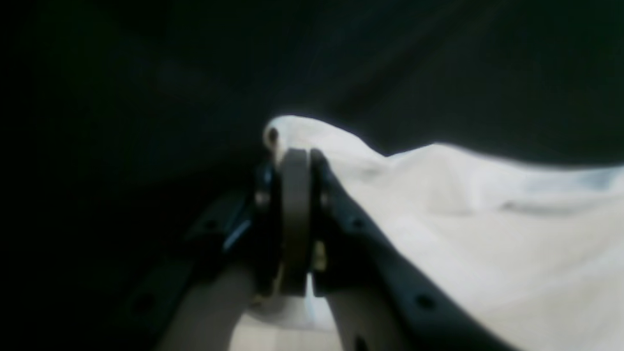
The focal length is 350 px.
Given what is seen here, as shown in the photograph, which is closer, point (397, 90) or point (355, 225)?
point (355, 225)

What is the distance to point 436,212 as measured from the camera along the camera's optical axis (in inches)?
7.81

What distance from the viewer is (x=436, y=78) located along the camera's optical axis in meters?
0.236

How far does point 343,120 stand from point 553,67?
0.503ft

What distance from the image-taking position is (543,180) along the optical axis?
21.5 cm

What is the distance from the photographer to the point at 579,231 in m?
0.213

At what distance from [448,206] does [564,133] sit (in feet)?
0.373

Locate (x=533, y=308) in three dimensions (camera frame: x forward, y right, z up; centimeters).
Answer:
(20.4, 12.7, -7.7)

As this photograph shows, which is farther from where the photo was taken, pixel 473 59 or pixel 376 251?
pixel 473 59

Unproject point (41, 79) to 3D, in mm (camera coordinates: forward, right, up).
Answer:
(201, -164, 58)

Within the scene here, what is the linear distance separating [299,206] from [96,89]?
0.177 metres

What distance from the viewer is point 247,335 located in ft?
0.627

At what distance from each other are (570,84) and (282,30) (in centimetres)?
20.0

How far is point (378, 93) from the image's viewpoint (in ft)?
0.751

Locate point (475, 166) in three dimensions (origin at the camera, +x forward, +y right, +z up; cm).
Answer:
(20.6, 9.3, 0.5)

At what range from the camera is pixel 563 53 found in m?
0.253

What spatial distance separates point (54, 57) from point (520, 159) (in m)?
0.303

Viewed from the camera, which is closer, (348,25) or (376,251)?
(376,251)

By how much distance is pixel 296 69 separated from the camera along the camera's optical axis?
0.732 ft

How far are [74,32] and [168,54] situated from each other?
59 mm

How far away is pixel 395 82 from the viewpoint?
23.2cm
